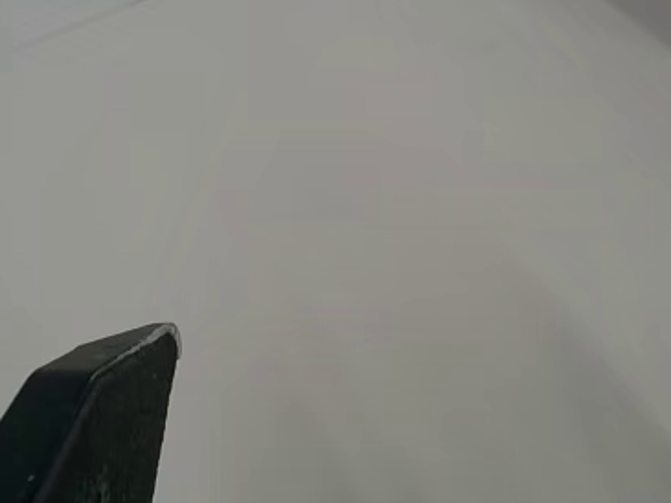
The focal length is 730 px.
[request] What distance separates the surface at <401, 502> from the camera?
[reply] 15.8 centimetres
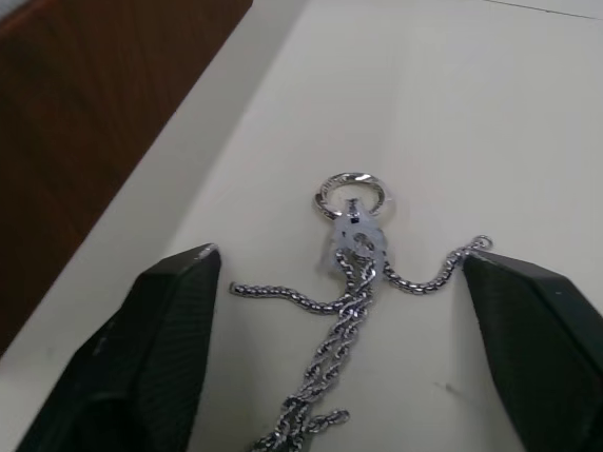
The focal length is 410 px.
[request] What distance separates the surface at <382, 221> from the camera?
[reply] 11.1 centimetres
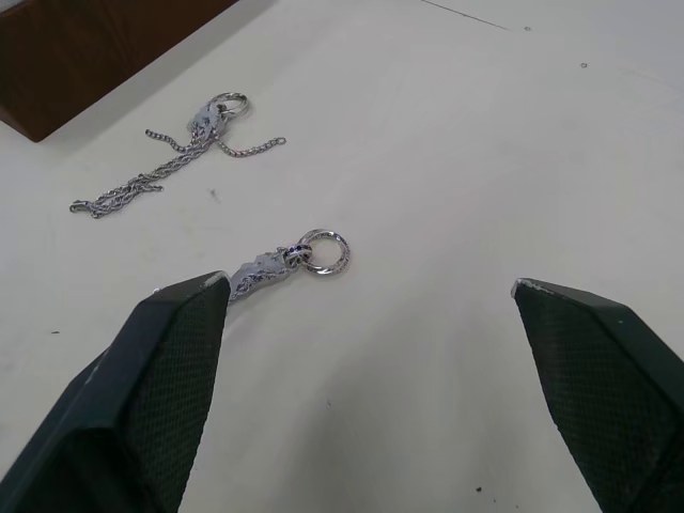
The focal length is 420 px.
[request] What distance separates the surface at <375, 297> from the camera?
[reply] 14.9 centimetres
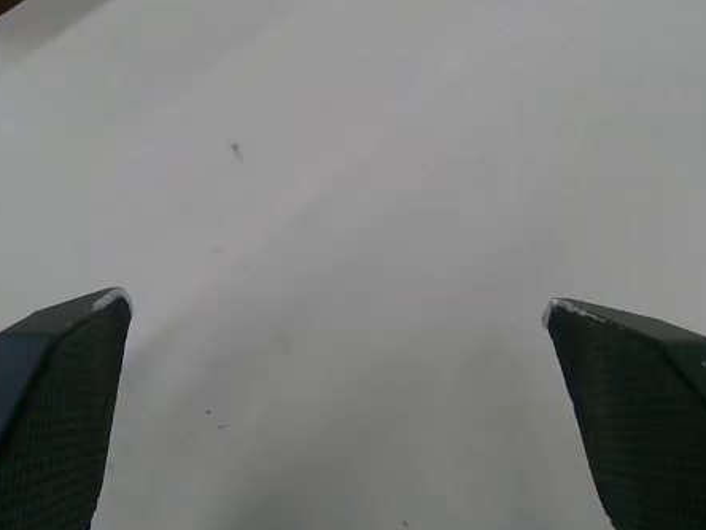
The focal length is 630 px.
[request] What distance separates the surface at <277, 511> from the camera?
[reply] 11.8 centimetres
